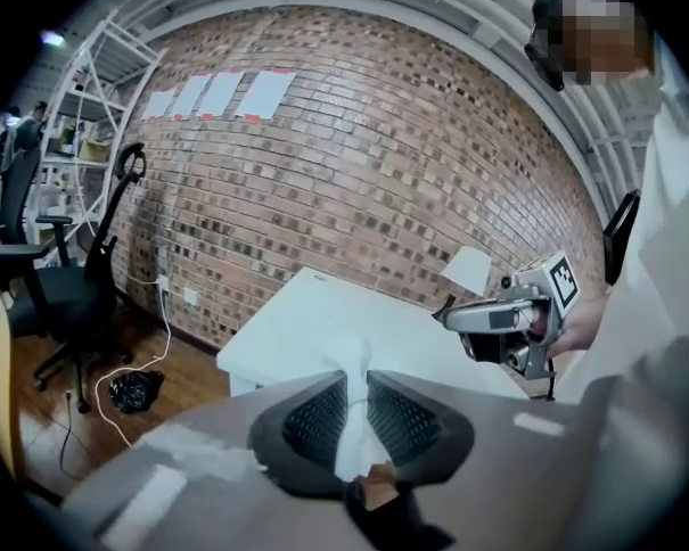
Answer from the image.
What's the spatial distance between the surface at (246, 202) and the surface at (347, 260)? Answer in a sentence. The vector from the surface at (246, 202) to the surface at (347, 260) has a length of 0.547 m.
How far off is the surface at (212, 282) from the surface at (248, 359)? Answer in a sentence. The segment joining the surface at (248, 359) and the surface at (212, 282) has a length of 0.817 m.
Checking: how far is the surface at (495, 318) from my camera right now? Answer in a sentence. Along the camera's viewing axis, the surface at (495, 318) is 0.148 m out.
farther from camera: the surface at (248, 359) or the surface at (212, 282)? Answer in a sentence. Comparing the surface at (248, 359) with the surface at (212, 282), the object at greater depth is the surface at (212, 282).
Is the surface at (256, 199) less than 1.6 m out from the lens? yes
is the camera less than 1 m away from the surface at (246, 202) yes
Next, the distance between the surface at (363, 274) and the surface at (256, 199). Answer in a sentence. distance from the surface at (363, 274) to the surface at (256, 199) is roughly 0.607 m
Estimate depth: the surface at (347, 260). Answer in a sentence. Looking through the camera, the surface at (347, 260) is about 0.785 m away.
